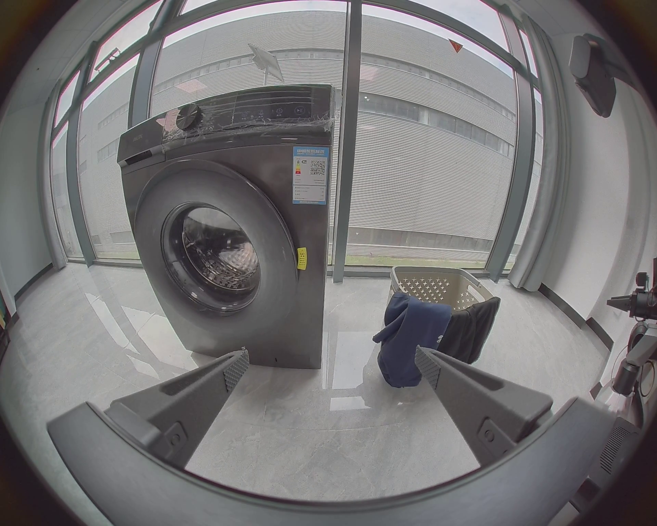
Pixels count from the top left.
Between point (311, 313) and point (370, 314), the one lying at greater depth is point (370, 314).
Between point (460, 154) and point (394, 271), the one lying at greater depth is point (460, 154).
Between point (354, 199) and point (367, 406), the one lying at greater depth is point (354, 199).
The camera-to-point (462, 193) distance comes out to 108.0cm.
